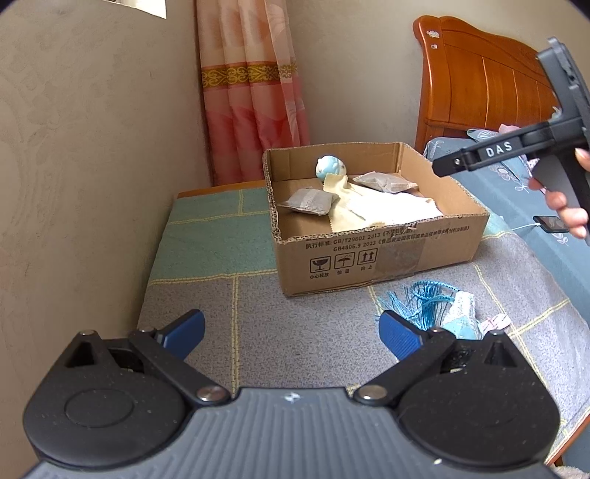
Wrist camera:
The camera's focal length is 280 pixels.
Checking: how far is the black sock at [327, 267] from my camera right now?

I can't see the black sock here.

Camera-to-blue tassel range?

26.3 centimeters

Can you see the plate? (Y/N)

N

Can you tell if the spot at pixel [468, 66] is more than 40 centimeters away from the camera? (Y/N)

Y

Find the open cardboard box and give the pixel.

[376, 254]

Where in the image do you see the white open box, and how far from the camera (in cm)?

I can't tell, because I don't see any white open box.

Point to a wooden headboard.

[479, 85]

